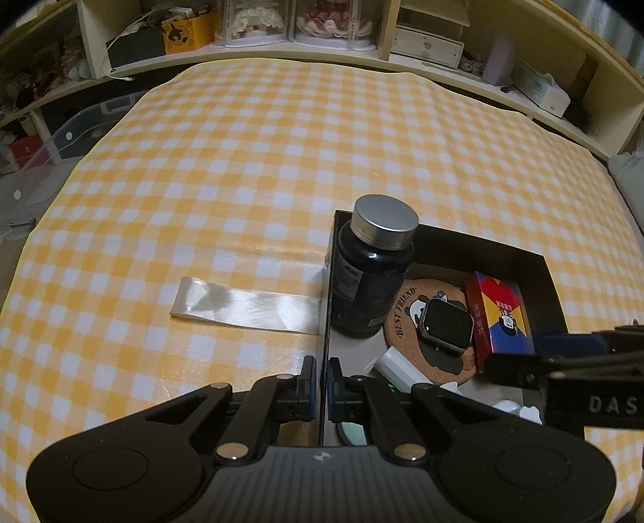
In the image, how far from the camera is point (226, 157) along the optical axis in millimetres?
307

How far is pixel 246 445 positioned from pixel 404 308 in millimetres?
202

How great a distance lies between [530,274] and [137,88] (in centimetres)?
83.0

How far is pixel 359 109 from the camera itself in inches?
15.07

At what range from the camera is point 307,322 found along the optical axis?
23.4cm

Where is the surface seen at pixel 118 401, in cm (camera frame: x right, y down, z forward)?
(-15.4, 8.2, 18.0)

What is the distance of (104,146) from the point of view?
302 mm

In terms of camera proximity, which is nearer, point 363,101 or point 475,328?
point 475,328

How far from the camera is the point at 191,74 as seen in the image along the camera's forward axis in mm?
414

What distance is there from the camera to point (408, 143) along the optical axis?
35.9 cm

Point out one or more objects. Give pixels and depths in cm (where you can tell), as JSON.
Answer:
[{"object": "yellow-checked tablecloth", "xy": [281, 169], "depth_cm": 30.8}, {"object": "tissue box", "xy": [543, 91]}]

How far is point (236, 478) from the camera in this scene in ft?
0.166

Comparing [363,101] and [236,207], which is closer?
[236,207]

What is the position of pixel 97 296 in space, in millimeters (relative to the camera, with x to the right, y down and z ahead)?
(-201, 3, 215)

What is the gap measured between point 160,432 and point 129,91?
793mm

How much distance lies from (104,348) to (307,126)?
342 millimetres

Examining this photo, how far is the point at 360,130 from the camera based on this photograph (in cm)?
35.8

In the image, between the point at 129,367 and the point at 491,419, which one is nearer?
the point at 491,419
